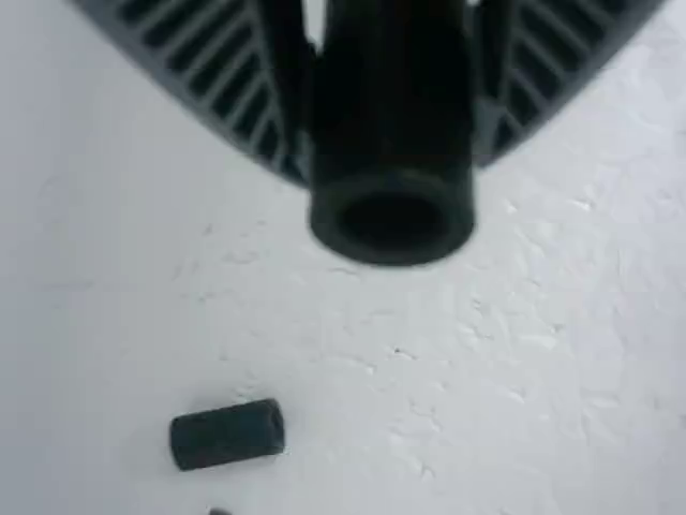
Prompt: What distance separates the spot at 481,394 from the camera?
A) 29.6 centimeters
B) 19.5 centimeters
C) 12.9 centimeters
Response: A

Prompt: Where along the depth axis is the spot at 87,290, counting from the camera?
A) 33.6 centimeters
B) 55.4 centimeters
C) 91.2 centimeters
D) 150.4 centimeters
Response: A

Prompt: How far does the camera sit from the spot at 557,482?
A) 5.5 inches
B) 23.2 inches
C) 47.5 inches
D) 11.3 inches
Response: D

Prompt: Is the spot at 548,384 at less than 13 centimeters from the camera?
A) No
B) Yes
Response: A

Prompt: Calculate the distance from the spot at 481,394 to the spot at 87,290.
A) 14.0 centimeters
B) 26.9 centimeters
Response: B

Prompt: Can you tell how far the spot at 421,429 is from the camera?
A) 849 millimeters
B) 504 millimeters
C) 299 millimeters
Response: C

